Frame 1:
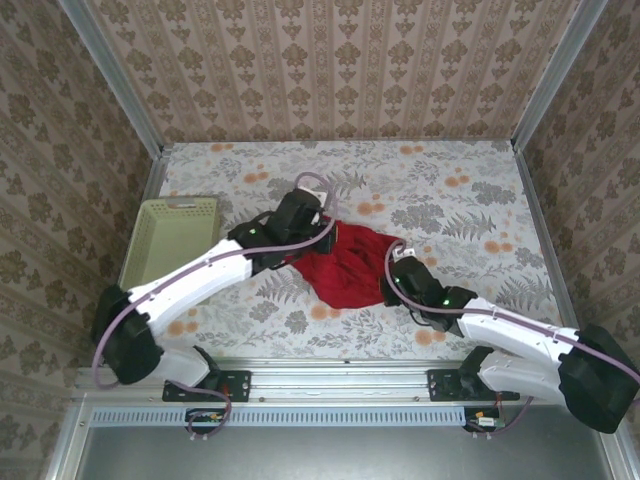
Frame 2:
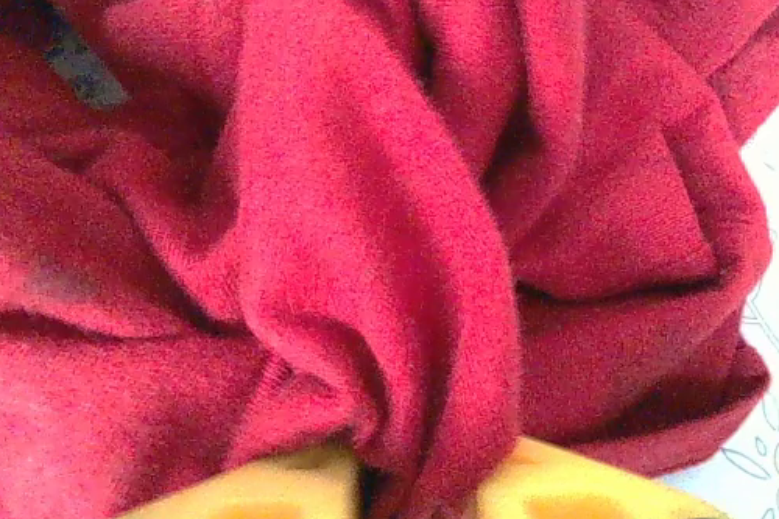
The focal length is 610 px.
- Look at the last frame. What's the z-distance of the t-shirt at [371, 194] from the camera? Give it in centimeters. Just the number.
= 8
